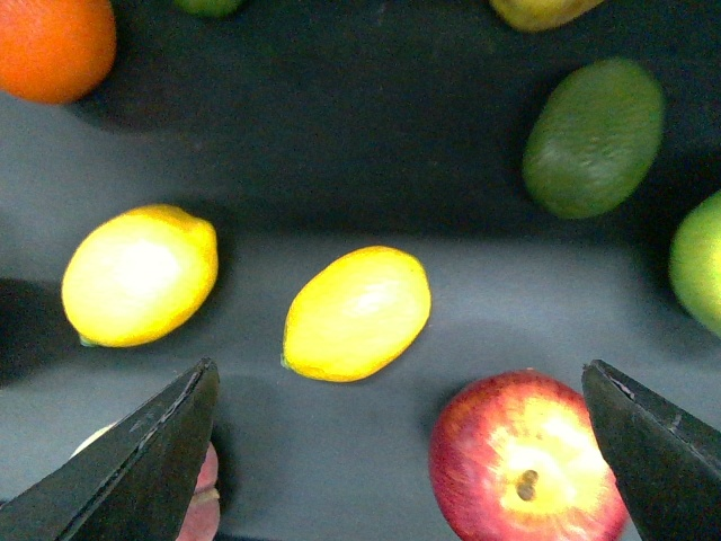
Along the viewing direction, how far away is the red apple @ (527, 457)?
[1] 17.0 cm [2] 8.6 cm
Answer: [1]
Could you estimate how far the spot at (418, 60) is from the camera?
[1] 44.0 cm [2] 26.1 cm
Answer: [2]
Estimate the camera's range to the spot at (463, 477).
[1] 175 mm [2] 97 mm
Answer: [1]
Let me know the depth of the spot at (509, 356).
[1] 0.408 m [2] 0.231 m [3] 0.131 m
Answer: [2]
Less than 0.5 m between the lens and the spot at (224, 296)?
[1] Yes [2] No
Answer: [1]
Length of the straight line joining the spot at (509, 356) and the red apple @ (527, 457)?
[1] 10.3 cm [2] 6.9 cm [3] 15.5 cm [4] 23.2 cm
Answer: [2]
